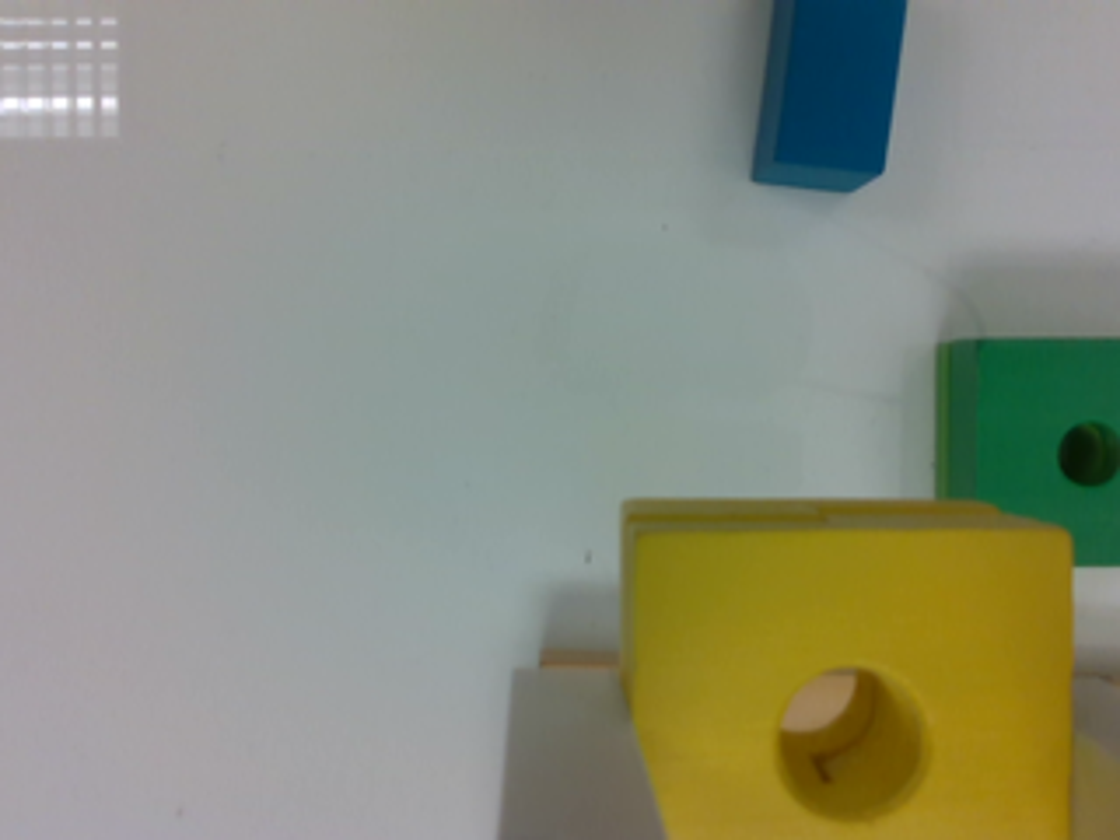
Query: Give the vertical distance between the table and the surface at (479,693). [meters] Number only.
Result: 0.000
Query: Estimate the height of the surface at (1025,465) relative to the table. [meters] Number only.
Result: 0.027
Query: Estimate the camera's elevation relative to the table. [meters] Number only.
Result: 0.310
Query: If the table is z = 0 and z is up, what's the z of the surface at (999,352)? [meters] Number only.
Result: 0.027
